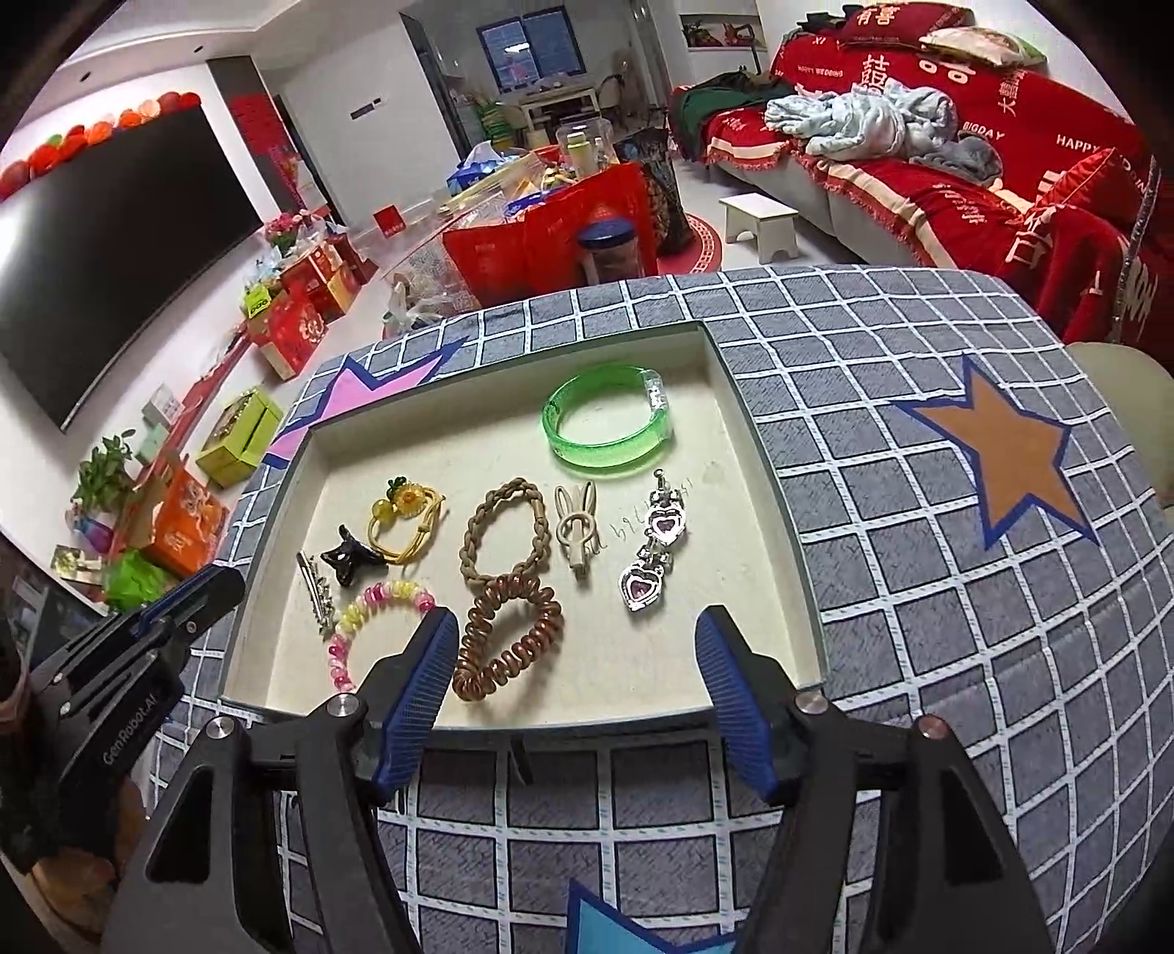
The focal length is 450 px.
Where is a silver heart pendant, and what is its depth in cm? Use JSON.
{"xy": [642, 584], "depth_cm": 19.1}
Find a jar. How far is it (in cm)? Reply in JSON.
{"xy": [609, 243], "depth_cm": 58.6}
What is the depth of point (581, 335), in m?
0.337
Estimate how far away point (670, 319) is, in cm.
32.1
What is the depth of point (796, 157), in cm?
102.8
